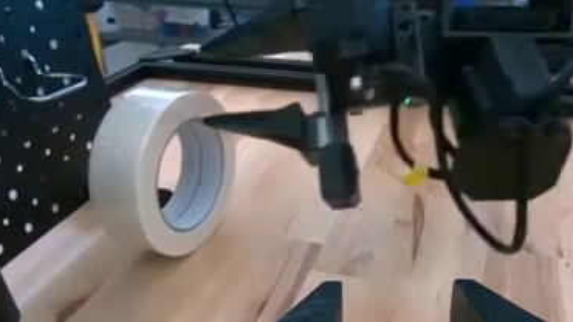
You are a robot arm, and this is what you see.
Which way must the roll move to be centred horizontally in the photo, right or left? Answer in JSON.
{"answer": "right"}
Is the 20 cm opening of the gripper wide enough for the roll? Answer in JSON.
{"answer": true}
